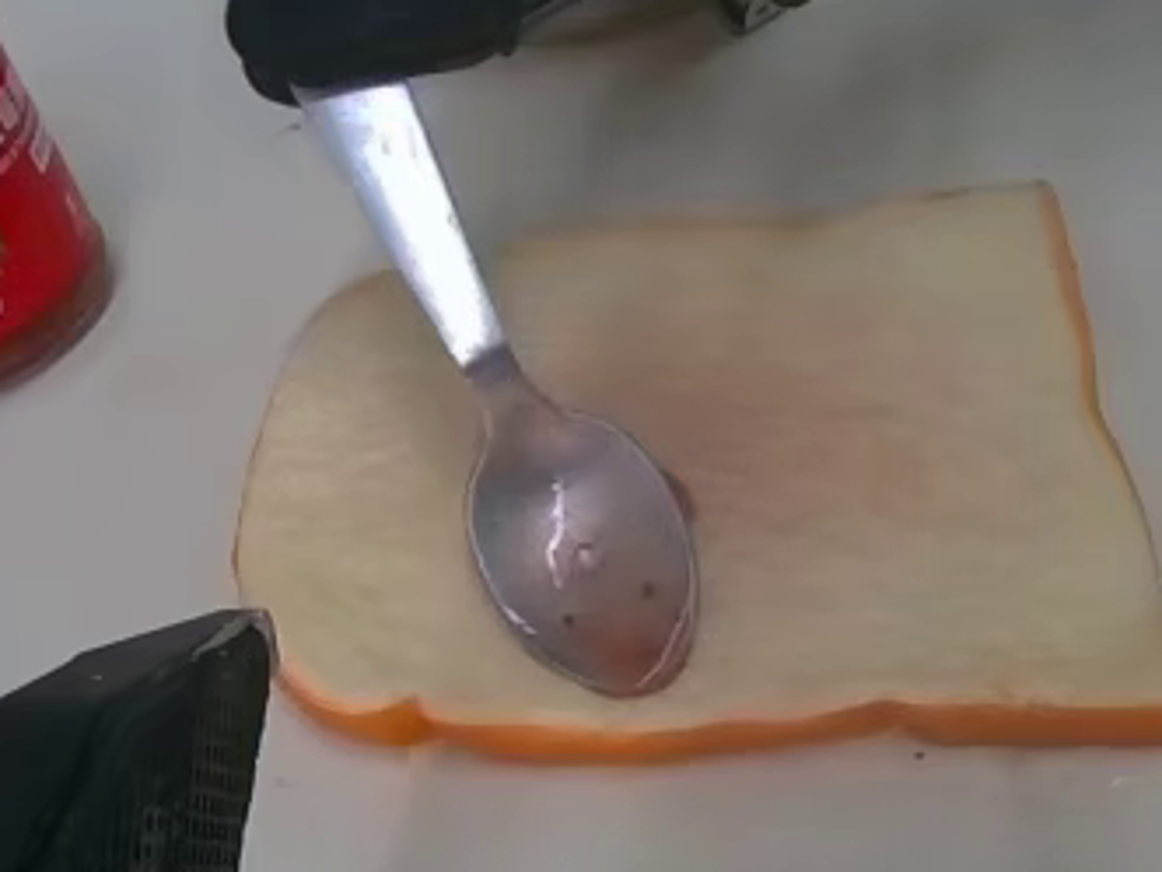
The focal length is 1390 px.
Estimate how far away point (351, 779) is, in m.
0.19
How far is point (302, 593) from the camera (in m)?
0.20
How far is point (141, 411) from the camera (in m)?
0.25
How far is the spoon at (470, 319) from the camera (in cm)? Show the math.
Physical size ≈ 9.1 cm
Endpoints: (356, 91), (655, 689)
Size in the image = √((655 - 356)² + (689 - 91)²) = 669 px
Depth = focal length · physical size / size in the image = 1390 · 9.1 / 669 = 18.9 cm
